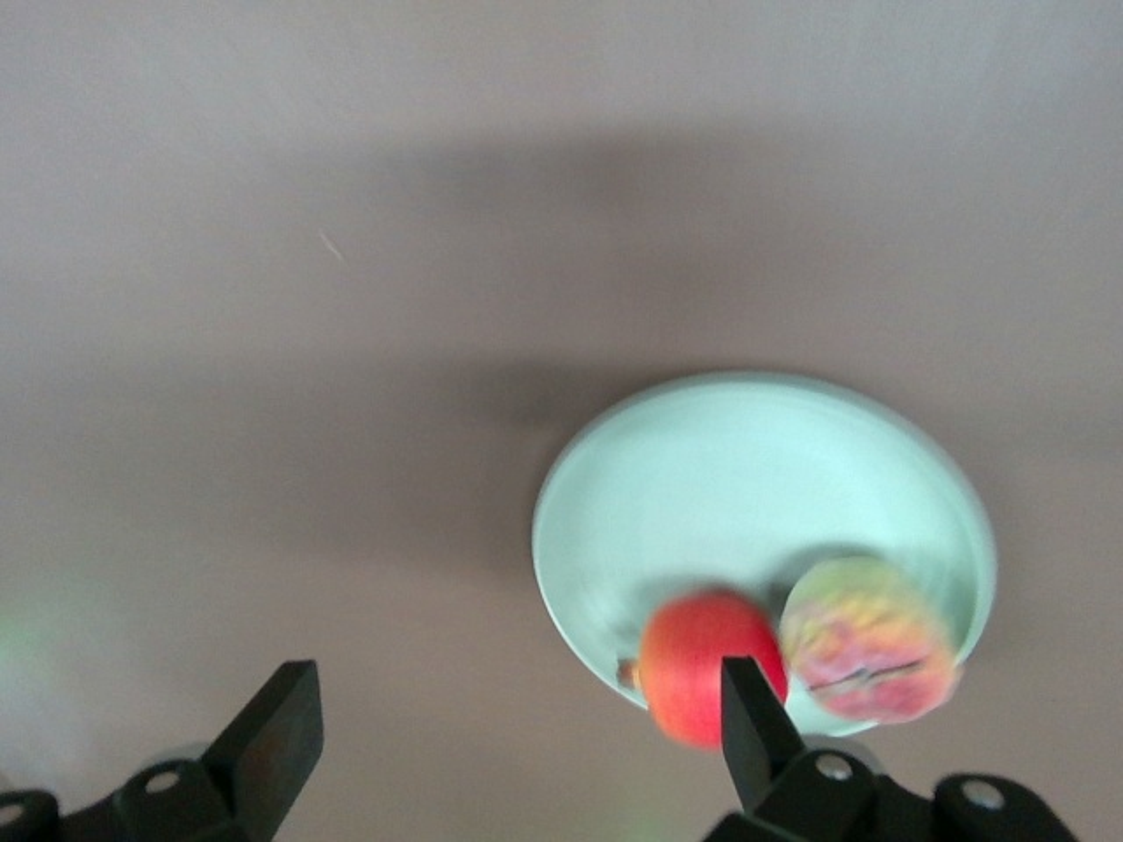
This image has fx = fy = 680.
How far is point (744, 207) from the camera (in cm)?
30.0
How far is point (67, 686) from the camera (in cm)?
61.8
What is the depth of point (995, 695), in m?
0.37
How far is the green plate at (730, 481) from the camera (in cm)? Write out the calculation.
True span ≈ 23.0 cm
Edges: (534, 561), (977, 497)
Apparent span = √((977 - 534)² + (561 - 497)²) = 448 px
Distance from the camera = focal length × true span / apparent span = 680 × 23.0 / 448 = 34.9 cm
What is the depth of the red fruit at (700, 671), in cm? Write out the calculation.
True span ≈ 7.5 cm
Edges: (645, 695), (776, 640)
Apparent span = √((776 - 645)² + (695 - 640)²) = 142 px
Distance from the camera = focal length × true span / apparent span = 680 × 7.5 / 142 = 35.9 cm
